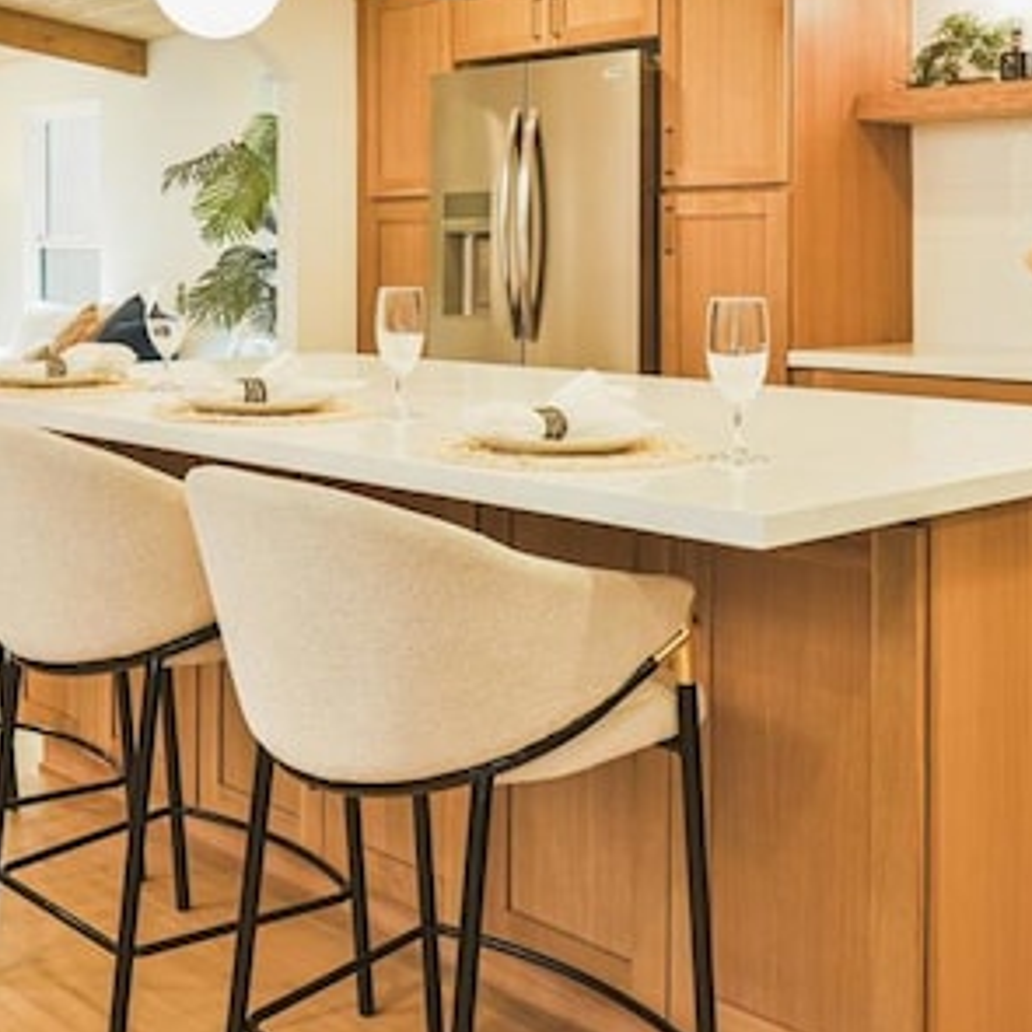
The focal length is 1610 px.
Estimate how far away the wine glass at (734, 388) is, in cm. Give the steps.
Endpoints: (737, 295), (737, 463)
Physical size ≈ 20.7 cm
Size in pixels = 463 − 295 = 168 px
Depth = focal length × physical size ÷ size in pixels = 1610 × 20.7 ÷ 168 = 198.4 cm
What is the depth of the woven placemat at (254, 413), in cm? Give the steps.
Endpoints: (160, 411), (345, 410)
Physical size ≈ 29.5 cm
Size in pixels = √((345 − 160)² + (411 − 410)²) = 185 px
Depth = focal length × physical size ÷ size in pixels = 1610 × 29.5 ÷ 185 = 256.7 cm
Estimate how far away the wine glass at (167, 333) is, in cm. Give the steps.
Endpoints: (153, 295), (167, 369)
Physical size ≈ 15.1 cm
Size in pixels = √((167 − 153)² + (369 − 295)²) = 75 px
Depth = focal length × physical size ÷ size in pixels = 1610 × 15.1 ÷ 75 = 324.1 cm
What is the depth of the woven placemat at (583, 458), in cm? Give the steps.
Endpoints: (440, 454), (697, 452)
Physical size ≈ 32.4 cm
Size in pixels = √((697 − 440)² + (454 − 452)²) = 257 px
Depth = focal length × physical size ÷ size in pixels = 1610 × 32.4 ÷ 257 = 203.0 cm
